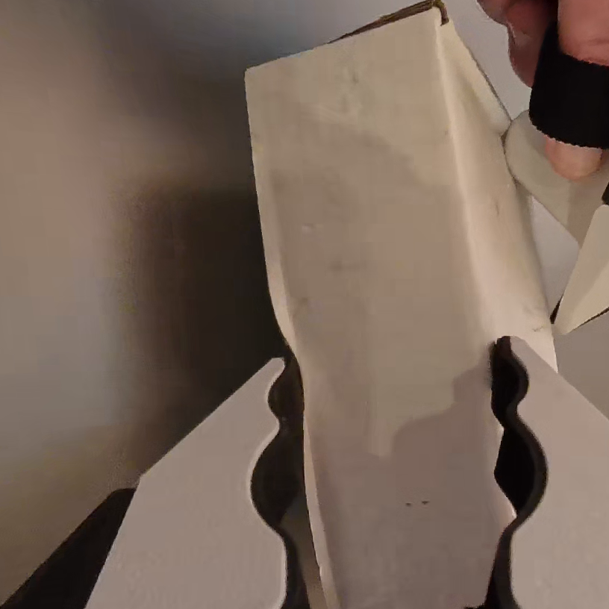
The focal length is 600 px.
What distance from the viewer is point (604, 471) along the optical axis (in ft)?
0.277

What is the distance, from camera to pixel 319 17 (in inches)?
9.96

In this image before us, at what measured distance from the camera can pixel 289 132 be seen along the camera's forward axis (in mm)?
159

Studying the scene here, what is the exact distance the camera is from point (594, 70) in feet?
0.532

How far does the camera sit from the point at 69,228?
183 mm

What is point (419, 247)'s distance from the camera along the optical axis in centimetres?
14.2

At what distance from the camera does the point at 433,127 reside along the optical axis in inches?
5.72

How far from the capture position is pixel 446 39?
0.506ft

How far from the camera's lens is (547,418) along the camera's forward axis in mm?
98
